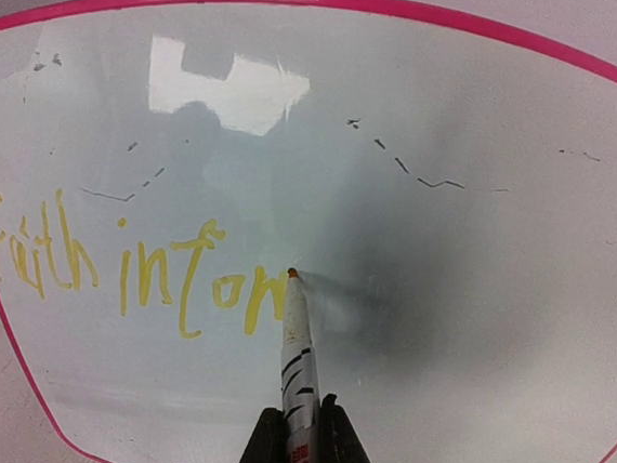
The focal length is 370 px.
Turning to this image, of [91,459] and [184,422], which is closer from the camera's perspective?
[184,422]

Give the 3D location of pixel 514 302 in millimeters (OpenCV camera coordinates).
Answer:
(83, 28, 134)

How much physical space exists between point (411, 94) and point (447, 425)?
0.526 feet

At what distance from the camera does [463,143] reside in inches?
4.33

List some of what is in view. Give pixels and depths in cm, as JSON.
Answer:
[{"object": "white marker", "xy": [298, 348], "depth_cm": 10.3}]

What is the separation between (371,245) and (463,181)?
1.51 inches

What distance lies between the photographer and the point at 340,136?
11.3 cm

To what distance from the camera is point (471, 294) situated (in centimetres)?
13.3

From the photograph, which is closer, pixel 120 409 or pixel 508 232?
pixel 508 232

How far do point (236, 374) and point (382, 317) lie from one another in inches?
2.83

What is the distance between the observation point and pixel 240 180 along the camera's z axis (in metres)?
0.121

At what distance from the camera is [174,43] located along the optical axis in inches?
4.04

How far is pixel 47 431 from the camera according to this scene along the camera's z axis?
0.818 ft

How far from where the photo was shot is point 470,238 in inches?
4.87

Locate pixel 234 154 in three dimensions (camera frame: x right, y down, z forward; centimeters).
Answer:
(-2.4, -2.5, 11.7)

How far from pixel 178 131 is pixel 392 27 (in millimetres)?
75

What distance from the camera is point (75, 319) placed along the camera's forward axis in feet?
0.512

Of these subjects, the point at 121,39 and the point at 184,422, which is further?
the point at 184,422
